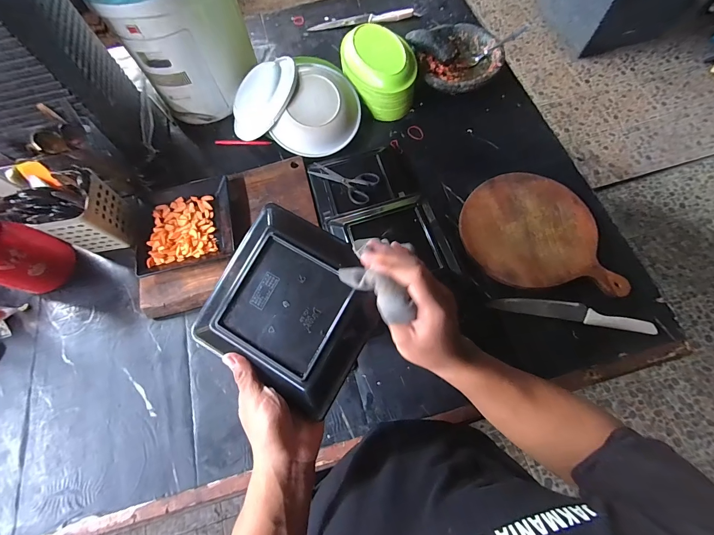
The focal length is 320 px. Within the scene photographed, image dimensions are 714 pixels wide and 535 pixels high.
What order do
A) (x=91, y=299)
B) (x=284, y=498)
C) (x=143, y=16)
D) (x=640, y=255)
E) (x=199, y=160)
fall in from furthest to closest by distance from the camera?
(x=640, y=255) → (x=199, y=160) → (x=91, y=299) → (x=143, y=16) → (x=284, y=498)

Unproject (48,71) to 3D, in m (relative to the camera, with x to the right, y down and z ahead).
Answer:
(-0.535, -0.340, 0.556)

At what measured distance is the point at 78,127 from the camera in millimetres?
638

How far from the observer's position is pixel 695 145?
165.4 centimetres

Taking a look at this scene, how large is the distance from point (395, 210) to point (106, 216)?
569mm

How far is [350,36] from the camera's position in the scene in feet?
2.539

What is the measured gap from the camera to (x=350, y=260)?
376 millimetres

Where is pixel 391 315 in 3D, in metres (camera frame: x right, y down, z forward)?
(0.036, 0.050, 0.330)

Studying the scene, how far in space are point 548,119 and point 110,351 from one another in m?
2.194

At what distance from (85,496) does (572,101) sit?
2486 millimetres

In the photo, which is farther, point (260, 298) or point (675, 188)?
point (675, 188)

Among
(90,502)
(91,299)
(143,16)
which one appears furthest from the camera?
(91,299)

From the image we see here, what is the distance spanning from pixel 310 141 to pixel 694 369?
1.726 metres

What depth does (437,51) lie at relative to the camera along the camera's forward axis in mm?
794

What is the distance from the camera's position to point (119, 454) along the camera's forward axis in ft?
1.812

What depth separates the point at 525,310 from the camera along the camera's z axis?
2.007 feet

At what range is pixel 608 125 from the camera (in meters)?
1.736

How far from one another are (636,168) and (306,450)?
2.078 metres

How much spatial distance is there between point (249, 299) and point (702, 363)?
1.825 m

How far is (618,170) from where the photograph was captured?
1.631m

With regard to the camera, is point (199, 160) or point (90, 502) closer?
point (90, 502)

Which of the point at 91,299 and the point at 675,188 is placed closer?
the point at 91,299

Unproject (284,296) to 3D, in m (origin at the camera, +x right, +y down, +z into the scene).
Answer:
(-0.084, 0.034, 0.370)
